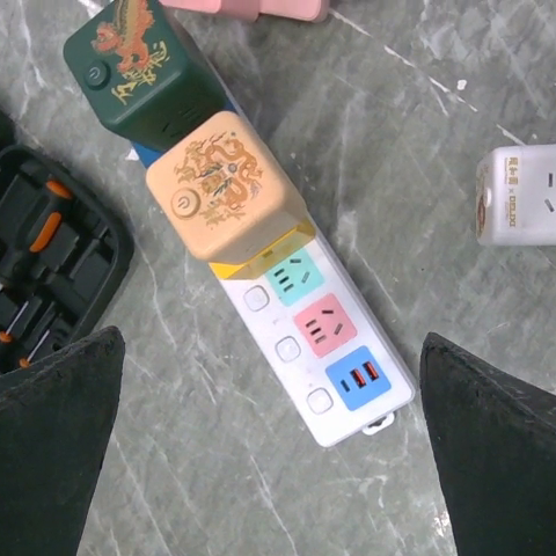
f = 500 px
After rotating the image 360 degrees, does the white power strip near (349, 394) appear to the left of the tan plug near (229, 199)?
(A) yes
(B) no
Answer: B
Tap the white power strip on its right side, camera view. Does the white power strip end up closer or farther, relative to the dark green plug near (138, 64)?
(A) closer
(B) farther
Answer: A
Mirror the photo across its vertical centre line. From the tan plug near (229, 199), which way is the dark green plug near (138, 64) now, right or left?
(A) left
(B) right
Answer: B
